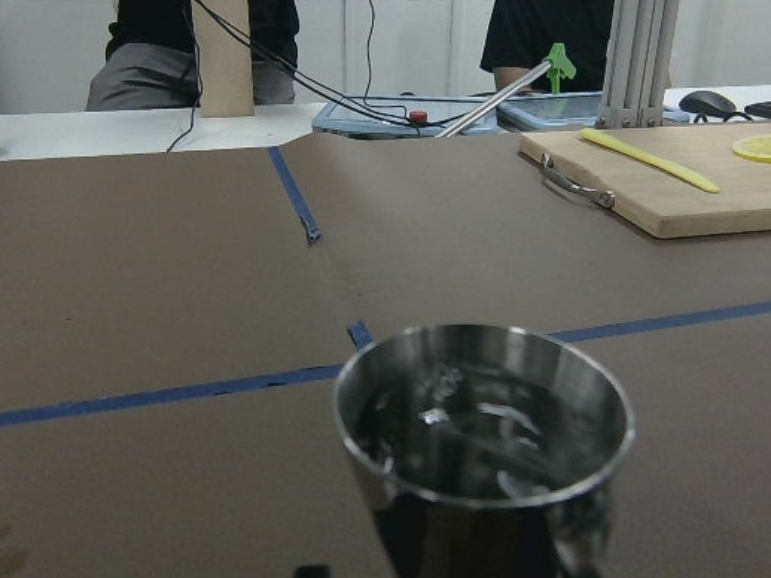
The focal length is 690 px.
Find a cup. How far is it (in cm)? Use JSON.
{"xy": [487, 437], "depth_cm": 15.6}
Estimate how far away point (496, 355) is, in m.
0.154
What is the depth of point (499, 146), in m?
0.704
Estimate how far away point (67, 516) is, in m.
0.240
